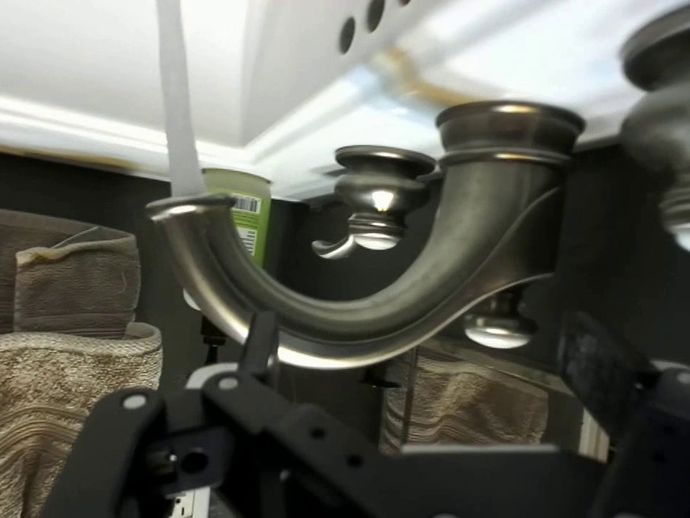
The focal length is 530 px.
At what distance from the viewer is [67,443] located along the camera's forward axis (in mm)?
428

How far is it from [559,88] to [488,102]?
0.093ft

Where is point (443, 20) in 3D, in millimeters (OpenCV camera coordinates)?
(31, -75, 168)

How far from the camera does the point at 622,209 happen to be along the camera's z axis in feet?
0.727

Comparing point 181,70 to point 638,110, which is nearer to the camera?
point 638,110

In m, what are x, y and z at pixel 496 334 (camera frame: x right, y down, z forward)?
(0.064, 0.032, 0.225)

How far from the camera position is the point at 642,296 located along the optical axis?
0.693ft

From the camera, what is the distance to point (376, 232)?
1.025ft

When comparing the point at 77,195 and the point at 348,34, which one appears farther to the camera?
the point at 77,195

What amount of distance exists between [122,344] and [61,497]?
0.368 m

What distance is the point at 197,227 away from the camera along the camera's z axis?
168mm

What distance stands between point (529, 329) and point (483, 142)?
0.081 metres

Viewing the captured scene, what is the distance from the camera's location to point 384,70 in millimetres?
208

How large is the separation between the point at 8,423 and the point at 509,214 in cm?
42.2

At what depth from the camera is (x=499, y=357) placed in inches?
10.18

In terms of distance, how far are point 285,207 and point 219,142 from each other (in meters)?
0.155

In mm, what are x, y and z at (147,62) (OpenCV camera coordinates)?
(-133, -133, 353)

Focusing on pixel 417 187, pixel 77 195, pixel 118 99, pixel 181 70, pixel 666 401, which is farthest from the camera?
pixel 77 195

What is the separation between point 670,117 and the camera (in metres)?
0.141

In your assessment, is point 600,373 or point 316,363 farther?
point 316,363

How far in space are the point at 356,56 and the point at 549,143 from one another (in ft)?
0.279

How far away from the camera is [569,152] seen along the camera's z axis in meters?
0.216

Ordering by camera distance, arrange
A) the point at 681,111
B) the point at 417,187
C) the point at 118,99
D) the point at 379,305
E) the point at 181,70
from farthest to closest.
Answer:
1. the point at 118,99
2. the point at 417,187
3. the point at 379,305
4. the point at 181,70
5. the point at 681,111
